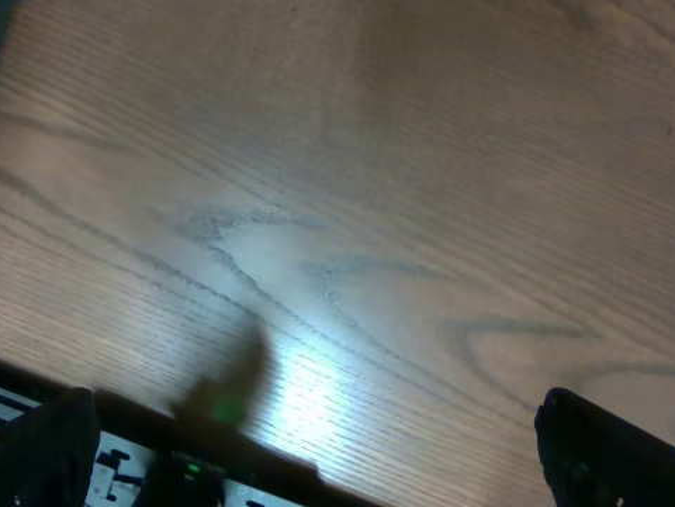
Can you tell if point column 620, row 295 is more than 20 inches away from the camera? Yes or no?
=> no
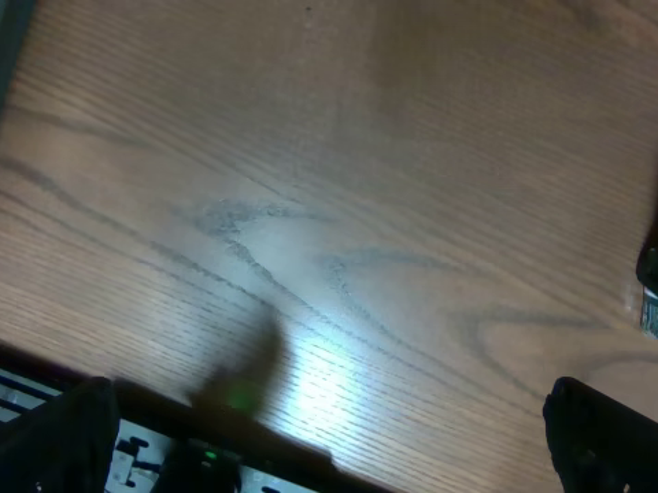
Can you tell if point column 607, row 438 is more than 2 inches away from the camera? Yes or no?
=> yes
